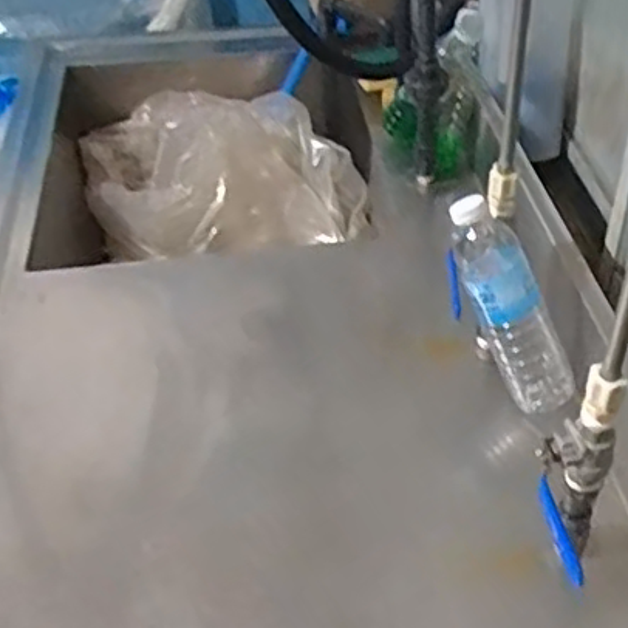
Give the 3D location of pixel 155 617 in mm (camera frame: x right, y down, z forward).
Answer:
(-123, 240, 701)

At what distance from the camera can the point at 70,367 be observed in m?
0.923

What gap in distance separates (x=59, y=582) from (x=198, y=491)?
0.445ft

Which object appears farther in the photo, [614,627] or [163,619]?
[163,619]

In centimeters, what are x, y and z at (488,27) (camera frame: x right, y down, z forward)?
(21.4, -35.0, 105.1)

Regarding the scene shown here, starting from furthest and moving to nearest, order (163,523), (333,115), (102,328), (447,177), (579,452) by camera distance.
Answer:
(333,115) → (447,177) → (102,328) → (163,523) → (579,452)

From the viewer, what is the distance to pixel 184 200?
1229mm

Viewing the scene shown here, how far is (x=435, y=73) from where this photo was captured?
1.027 metres

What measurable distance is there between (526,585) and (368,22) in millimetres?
970

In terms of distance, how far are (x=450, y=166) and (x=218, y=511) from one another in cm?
57.6

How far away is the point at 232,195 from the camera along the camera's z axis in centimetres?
129.9

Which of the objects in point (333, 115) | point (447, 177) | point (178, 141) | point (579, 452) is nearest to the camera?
point (579, 452)

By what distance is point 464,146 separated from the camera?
112.4 centimetres

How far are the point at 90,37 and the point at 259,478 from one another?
972mm

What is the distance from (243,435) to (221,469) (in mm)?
42

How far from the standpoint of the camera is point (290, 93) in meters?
1.422

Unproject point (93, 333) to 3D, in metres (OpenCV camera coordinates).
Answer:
(-0.228, 0.021, 0.956)

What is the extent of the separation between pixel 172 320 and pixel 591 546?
0.500 m

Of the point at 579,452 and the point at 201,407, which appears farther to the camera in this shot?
the point at 201,407

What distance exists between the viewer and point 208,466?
819 millimetres

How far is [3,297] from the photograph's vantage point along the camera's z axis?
99.3cm

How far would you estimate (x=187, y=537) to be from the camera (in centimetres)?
76.1

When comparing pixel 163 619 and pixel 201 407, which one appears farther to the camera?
pixel 201 407
